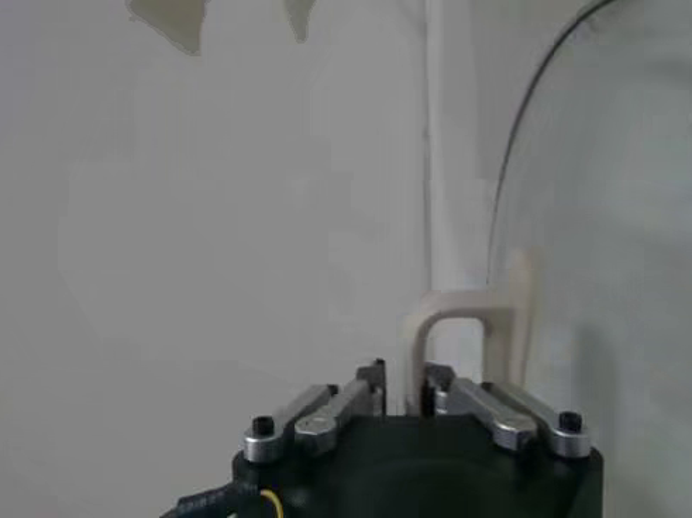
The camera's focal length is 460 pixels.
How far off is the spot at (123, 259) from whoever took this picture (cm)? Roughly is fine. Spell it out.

Fifty-five centimetres.

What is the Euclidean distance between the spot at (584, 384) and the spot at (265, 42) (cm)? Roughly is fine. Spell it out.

Forty-seven centimetres.

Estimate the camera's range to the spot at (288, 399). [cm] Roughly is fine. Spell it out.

Sixty centimetres.

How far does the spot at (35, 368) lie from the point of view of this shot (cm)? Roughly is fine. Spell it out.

Fifty-seven centimetres.

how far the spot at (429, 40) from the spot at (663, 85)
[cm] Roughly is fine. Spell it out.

Thirty-nine centimetres.

